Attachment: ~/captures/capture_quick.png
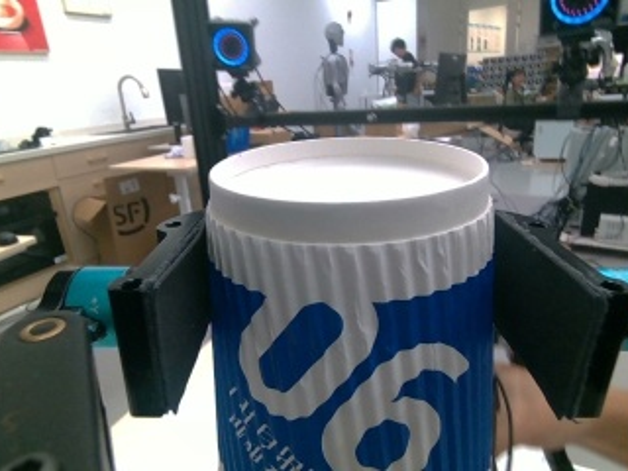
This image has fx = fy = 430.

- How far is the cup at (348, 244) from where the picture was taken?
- Close to 0.2 feet.
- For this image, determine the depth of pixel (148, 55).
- I'd say 12.3 feet.
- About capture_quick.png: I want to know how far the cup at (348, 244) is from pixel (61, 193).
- Roughly 9.8 feet.
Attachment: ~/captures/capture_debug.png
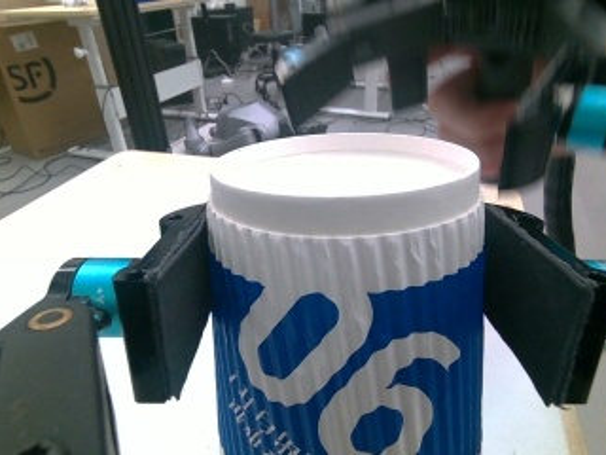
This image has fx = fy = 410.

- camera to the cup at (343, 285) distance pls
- Looks like 0.2 feet.
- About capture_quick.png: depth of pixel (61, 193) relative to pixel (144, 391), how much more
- It's 8.3 feet farther away.
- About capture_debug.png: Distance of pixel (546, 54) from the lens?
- The camera is 0.5 feet from pixel (546, 54).
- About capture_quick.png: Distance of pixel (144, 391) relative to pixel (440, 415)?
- Looks like 0.2 feet.
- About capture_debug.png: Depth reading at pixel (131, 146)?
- Maybe 7.3 feet.
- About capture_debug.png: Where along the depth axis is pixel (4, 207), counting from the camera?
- The camera is 6.0 feet from pixel (4, 207).
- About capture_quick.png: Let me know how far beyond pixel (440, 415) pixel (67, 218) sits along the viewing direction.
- Something like 8.4 feet.
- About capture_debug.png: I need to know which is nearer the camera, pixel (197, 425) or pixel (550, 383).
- Pixel (550, 383) is closer.
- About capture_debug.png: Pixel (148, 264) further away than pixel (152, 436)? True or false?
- False.
